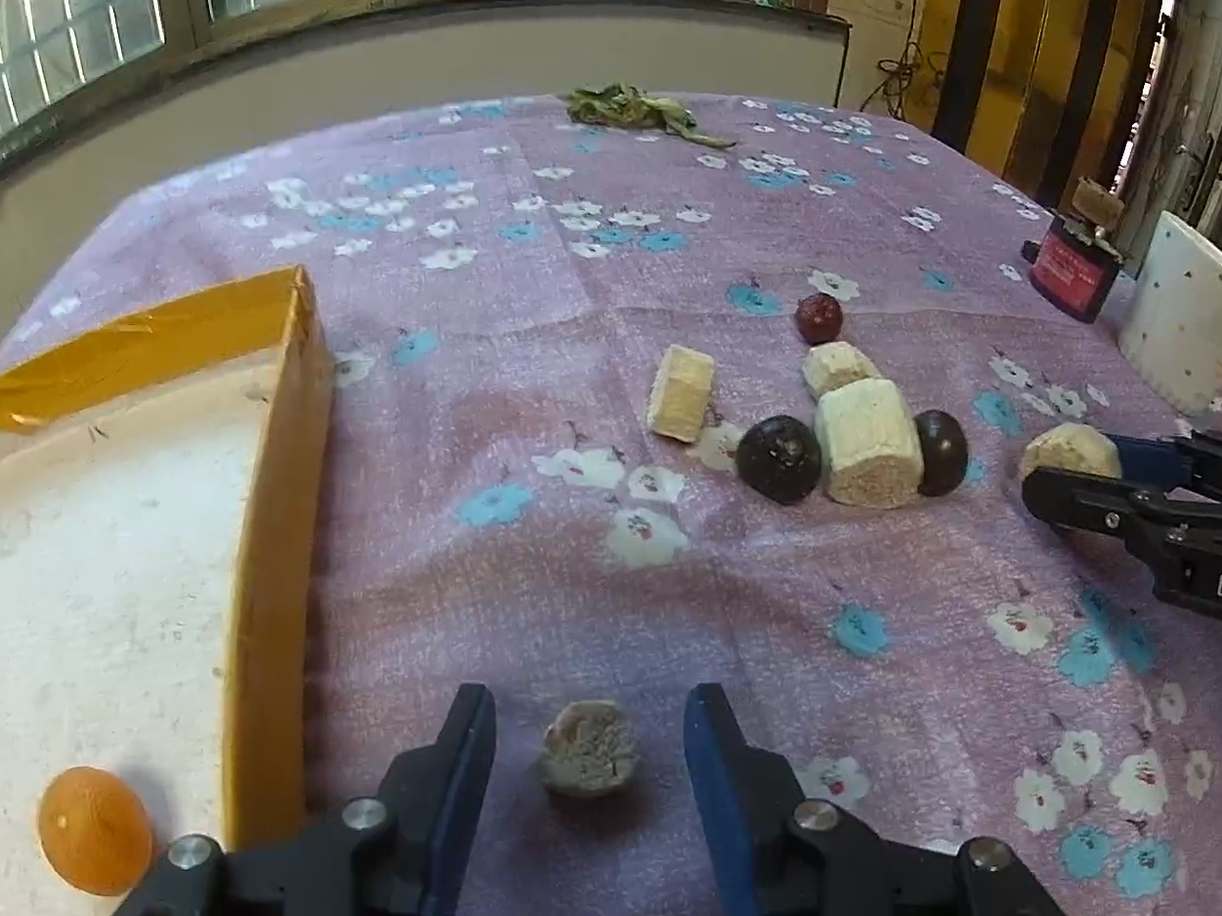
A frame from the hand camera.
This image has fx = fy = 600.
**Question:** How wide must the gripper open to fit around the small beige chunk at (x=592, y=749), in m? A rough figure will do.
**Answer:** 0.02 meters.

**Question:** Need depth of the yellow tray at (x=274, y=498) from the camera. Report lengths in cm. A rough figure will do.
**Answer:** 13 centimeters.

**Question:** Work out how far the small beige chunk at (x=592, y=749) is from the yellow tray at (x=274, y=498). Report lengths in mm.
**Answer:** 95 millimeters.

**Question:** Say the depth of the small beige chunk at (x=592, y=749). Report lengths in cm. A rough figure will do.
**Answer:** 12 centimeters.

